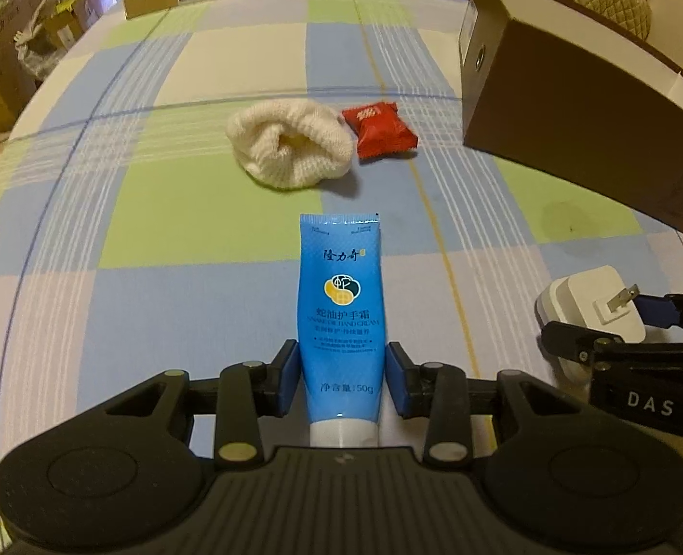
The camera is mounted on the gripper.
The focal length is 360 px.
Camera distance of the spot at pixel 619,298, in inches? Approximately 6.3 in.
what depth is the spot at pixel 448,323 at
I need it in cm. Approximately 19.3 cm.
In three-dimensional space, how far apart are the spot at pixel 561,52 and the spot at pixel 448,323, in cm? Approximately 19.6 cm.
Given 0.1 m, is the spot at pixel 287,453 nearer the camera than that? Yes.
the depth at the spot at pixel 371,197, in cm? Approximately 23.4 cm.
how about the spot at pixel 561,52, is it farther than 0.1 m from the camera Yes.
